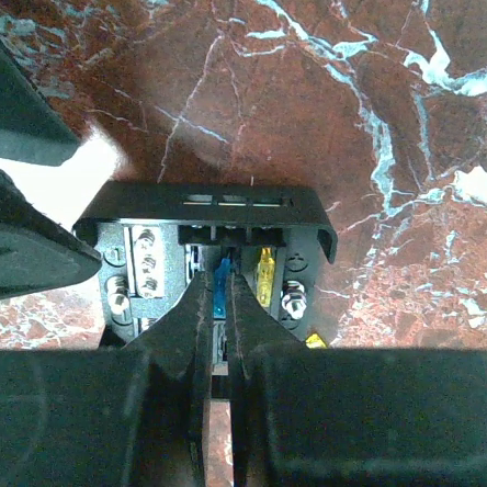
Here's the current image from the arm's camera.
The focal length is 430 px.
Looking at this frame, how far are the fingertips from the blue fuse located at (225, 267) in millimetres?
7 mm

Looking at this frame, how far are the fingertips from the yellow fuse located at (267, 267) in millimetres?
21 mm

